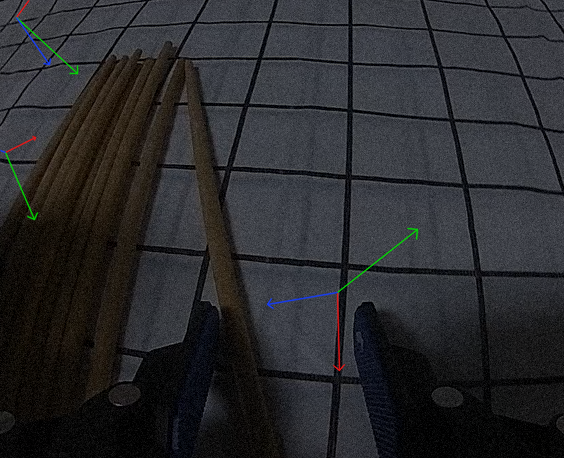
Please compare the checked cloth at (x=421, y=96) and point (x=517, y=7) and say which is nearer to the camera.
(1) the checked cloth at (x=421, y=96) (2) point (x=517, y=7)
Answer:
(1)
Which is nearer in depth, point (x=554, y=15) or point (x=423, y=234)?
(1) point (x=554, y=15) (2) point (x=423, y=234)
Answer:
(2)
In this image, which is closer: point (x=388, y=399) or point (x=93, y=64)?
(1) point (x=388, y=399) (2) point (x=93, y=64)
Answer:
(1)
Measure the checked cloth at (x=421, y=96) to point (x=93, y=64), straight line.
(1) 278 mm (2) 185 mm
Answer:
(2)
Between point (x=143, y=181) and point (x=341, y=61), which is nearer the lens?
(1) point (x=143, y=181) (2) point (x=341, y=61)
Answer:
(1)
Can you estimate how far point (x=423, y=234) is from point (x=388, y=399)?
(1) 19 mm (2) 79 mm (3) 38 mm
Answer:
(2)
